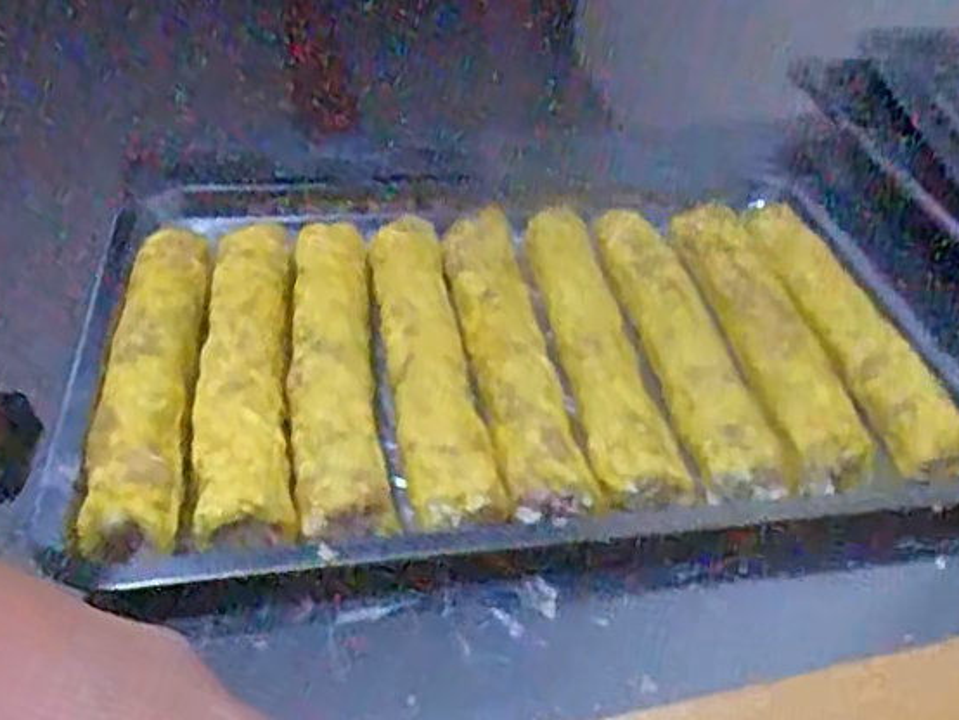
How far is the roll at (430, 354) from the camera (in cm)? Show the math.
Edges: (384, 225), (465, 525)
Actual size ≈ 15.0 cm
Size in the image = √((465 − 384)² + (525 − 225)²) = 311 px
Focal length ≈ 1060 px
Depth = focal length × actual size ÷ size in the image = 1060 × 15.0 ÷ 311 = 51.1 cm
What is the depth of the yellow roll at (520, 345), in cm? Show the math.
Edges: (460, 219), (561, 516)
Actual size ≈ 15.2 cm
Size in the image = √((561 − 460)² + (516 − 219)²) = 314 px
Depth = focal length × actual size ÷ size in the image = 1060 × 15.2 ÷ 314 = 51.3 cm
